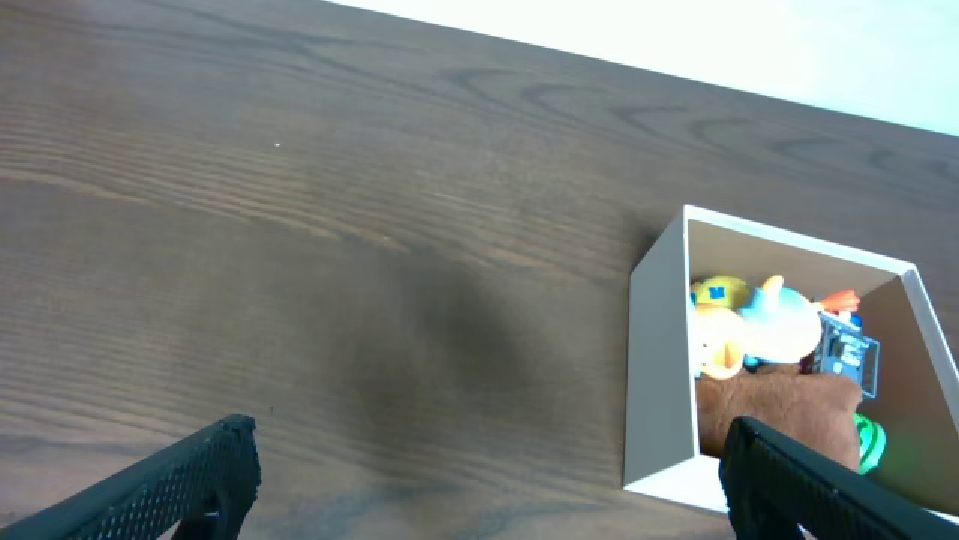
- Looking at this photo, what's the depth of the brown plush in cm? Return JSON.
- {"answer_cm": 30.0}
- how far is the hand from the yellow ball at the finger tips
[cm] Return JSON.
- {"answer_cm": 33.5}
- Lateral shift needed to align the end effector with the brown plush in cm? Return JSON. Positive means right.
- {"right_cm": 20.0}
